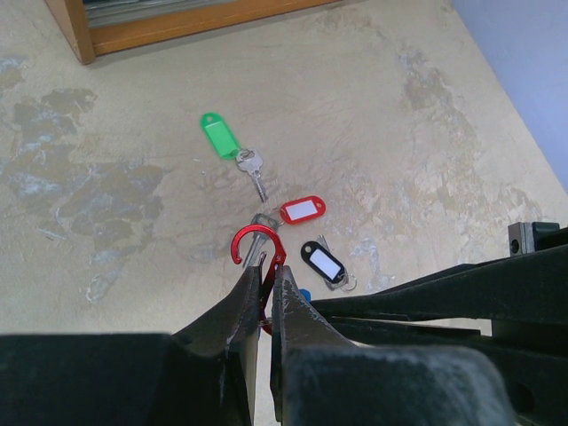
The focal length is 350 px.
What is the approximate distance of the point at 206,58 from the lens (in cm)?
33.1

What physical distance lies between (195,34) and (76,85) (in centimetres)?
12.1

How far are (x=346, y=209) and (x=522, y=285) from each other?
0.26 meters

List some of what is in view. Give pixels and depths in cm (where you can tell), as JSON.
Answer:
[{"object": "keys", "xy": [302, 210], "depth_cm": 32.4}, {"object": "red carabiner keyring", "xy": [256, 229]}]

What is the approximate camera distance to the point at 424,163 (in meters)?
0.40

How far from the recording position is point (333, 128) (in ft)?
1.20

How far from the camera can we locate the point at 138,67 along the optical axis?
11.97 inches

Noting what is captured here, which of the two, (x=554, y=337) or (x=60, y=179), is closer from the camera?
(x=554, y=337)

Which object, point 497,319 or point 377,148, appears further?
point 377,148

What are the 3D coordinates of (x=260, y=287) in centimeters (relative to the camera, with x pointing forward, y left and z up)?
(11.6, 0.9, -2.4)

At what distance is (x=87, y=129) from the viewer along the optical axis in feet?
0.91

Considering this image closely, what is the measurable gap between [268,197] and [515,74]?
440mm

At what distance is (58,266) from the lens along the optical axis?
0.25 metres

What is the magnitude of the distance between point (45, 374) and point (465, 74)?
1.824 ft

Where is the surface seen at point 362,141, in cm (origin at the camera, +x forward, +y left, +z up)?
(37.7, -8.1, 8.1)

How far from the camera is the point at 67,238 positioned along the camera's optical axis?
253mm

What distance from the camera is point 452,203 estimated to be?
0.40 m

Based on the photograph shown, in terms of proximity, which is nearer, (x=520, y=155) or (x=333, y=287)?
(x=333, y=287)
